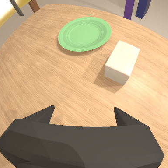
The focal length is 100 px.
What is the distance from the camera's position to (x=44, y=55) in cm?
29.6

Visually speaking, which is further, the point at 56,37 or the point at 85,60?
the point at 56,37

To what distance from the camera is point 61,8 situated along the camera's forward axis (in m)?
0.396

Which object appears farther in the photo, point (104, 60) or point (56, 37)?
point (56, 37)

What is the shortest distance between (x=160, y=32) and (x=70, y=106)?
1742 millimetres

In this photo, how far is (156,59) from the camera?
225mm

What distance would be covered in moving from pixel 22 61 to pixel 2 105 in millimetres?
182

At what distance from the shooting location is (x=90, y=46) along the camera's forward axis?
25.8 cm

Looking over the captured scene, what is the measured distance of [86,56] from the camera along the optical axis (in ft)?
0.867

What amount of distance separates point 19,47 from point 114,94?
1.372 feet

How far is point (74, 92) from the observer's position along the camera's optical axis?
236 millimetres

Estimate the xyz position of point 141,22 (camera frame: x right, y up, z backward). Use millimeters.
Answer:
(916, 1037, -1189)

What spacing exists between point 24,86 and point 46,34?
214mm

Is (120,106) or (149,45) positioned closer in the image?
(120,106)

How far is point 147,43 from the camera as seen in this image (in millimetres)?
246

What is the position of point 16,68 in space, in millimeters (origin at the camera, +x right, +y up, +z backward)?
(-254, 57, -306)

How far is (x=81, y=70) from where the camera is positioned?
0.825ft
